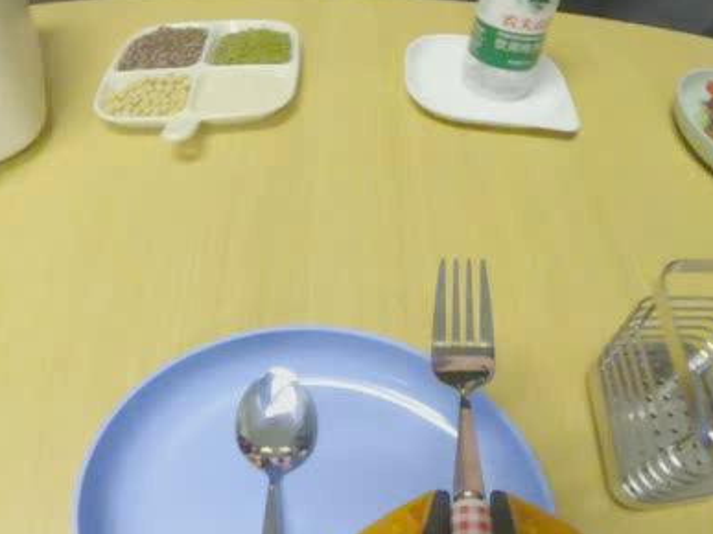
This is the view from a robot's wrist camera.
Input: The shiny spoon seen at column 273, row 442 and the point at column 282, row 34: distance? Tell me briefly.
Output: Approximately 15.1 in.
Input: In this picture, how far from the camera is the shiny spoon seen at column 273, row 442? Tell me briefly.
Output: The camera is 10.1 in from the shiny spoon seen at column 273, row 442.
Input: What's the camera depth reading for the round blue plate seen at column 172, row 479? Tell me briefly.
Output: The round blue plate seen at column 172, row 479 sits about 9.8 in away.
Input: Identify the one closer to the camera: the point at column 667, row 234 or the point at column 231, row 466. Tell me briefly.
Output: It looks like the point at column 231, row 466 is nearer.
